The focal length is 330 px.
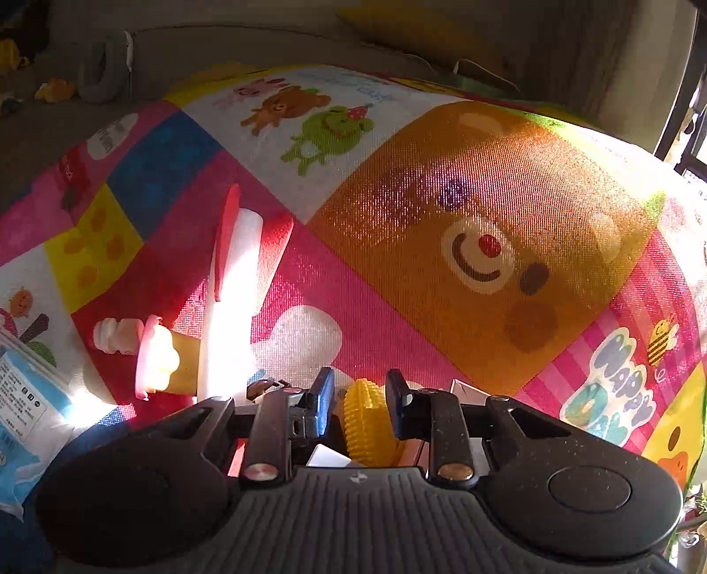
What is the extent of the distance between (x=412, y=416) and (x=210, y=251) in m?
0.19

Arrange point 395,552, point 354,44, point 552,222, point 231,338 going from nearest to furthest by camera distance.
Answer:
point 395,552 < point 231,338 < point 552,222 < point 354,44

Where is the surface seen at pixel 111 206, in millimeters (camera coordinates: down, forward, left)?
(-83, 230, 225)

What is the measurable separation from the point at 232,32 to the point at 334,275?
936mm

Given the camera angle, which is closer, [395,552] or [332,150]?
[395,552]

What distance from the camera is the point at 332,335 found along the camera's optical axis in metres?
0.22

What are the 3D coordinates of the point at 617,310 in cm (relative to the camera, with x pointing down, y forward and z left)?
(1.0, 19.2, -19.5)

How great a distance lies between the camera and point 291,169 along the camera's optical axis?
0.21m

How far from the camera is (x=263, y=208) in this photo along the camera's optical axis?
21.6 centimetres

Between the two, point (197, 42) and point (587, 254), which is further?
point (197, 42)

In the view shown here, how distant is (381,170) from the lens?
0.670ft

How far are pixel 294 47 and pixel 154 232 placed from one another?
0.72 metres

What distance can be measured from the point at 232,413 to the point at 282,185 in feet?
0.56

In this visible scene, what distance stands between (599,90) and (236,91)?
452mm

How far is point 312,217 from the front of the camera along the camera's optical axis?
0.21 metres

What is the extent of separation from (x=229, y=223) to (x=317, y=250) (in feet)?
0.20

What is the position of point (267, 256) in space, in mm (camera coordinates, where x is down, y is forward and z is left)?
(-26, 202, 57)

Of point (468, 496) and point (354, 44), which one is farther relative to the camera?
point (354, 44)

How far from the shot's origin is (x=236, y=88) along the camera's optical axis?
0.834 feet

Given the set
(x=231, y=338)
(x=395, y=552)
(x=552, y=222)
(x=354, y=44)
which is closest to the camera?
(x=395, y=552)

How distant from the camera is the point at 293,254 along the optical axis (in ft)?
0.71

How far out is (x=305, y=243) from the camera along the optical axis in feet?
0.71

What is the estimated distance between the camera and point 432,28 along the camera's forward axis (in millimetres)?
532
